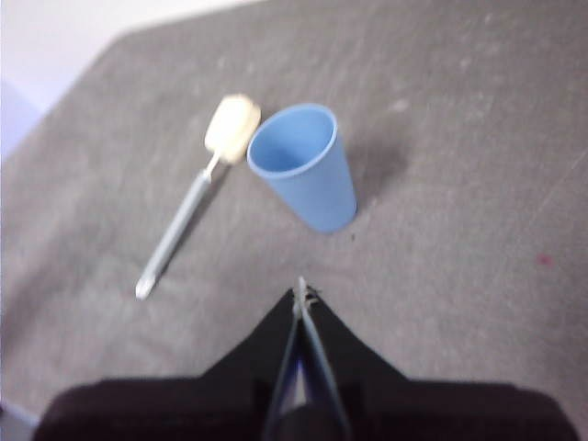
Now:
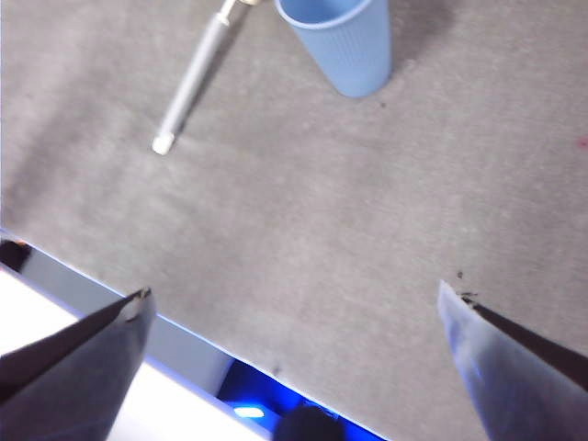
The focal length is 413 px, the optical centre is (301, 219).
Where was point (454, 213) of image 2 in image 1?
[432, 336]
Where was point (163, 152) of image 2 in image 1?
[144, 294]
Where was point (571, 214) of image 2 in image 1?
[547, 329]
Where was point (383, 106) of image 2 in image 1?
[353, 238]
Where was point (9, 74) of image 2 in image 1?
[6, 232]
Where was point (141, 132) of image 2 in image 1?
[125, 278]
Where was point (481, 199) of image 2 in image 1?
[457, 320]
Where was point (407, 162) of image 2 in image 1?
[380, 288]
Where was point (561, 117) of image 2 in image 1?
[517, 237]
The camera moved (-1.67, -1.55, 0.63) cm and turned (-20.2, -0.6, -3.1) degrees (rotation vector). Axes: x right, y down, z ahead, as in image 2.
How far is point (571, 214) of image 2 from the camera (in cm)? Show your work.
Same point in image 1: (547, 329)
Lens distortion: small
Without the rotation = (547, 329) rotated by (20.2, 0.6, 3.1) degrees = (542, 194)
Shift in x = 542 - 571 = -29 px
Pixels from centre = 542 - 301 = 241 px
Depth = (focal length * move right - pixels from centre * move ahead) / shift = (413 * (-1.67) - 241 * 0.63) / (-29) = (-689.71 - 151.83) / (-29) = -841.54 / (-29) = 29.0 cm
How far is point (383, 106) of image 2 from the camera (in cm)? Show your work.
Same point in image 1: (353, 238)
Lens distortion: small
Without the rotation = (353, 238) rotated by (20.2, 0.6, 3.1) degrees = (363, 91)
Shift in x = 363 - 383 = -20 px
Pixels from centre = 363 - 301 = 62 px
Depth = (focal length * move right - pixels from centre * move ahead) / shift = (413 * (-1.67) - 62 * 0.63) / (-20) = (-689.71 - 39.06) / (-20) = -728.77 / (-20) = 36.4 cm
